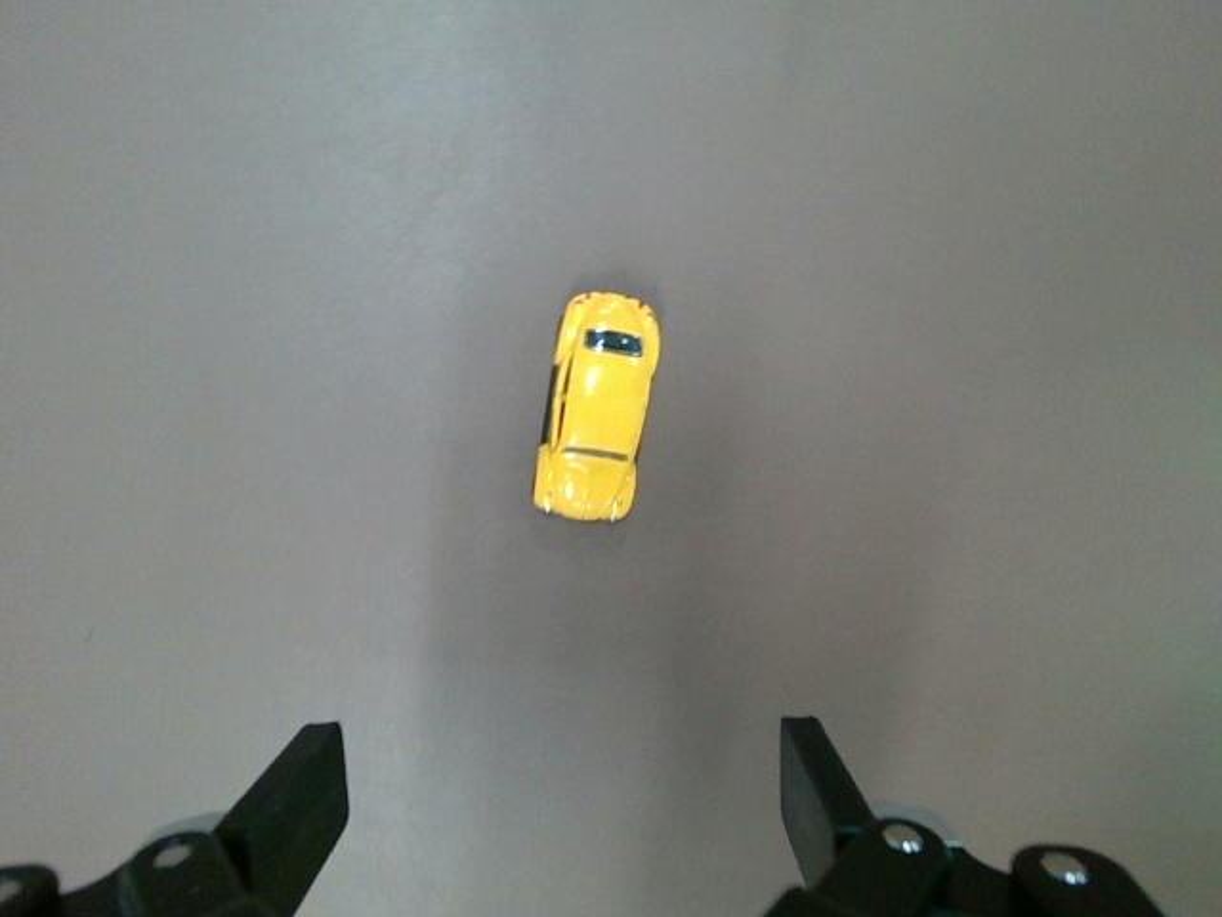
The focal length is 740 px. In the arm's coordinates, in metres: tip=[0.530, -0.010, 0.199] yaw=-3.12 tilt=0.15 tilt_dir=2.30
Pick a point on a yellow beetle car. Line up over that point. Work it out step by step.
Yellow beetle car: at (608, 342)
Spot straight below the gripper: (547, 497)
Offset right in the image ≈ 0.029 m
Offset up in the image ≈ 0.071 m
Image right, in the arm's axes = (cos(yaw), sin(yaw)) = (cos(-3.12), sin(-3.12)) = (-1.000, -0.022)
Image up, in the arm's axes = (-sin(yaw), cos(yaw)) = (0.022, -1.000)
Move = offset right × image right + offset up × image up = 0.029 × (-1.000, -0.022) + 0.071 × (0.022, -1.000) = (-0.027, -0.072) m
Goal = tip + move = (0.530, -0.010) + (-0.027, -0.072) = (0.503, -0.082) m
Length of the move = √((-0.027)² + (-0.072)²) = 0.077 m
Already lined up (within 0.02 m)? 0.077 ≥ 0.02, so no
